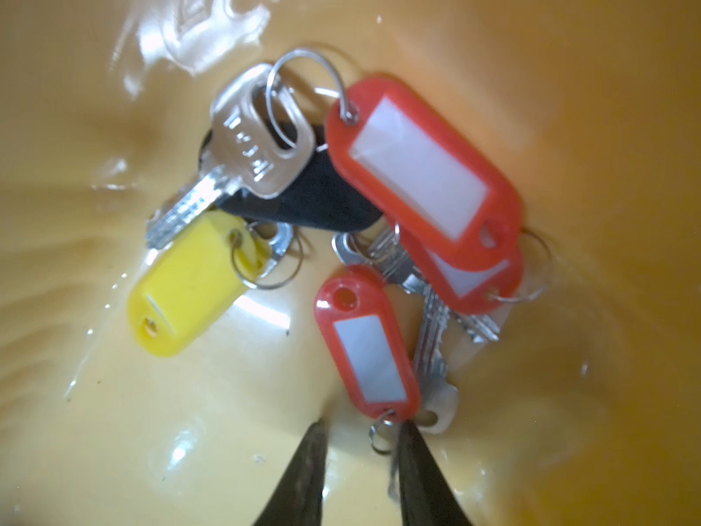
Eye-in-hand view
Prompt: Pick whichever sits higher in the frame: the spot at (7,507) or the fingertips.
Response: In the frame, the fingertips appear higher than the spot at (7,507).

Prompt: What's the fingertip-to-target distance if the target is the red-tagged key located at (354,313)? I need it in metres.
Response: 0.04 metres away.

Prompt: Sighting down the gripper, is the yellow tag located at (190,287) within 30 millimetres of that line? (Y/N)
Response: N

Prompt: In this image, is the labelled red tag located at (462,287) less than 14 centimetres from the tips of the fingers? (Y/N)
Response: Y

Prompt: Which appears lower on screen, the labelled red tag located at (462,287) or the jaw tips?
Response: In the photo, the jaw tips appear lower than the labelled red tag located at (462,287).

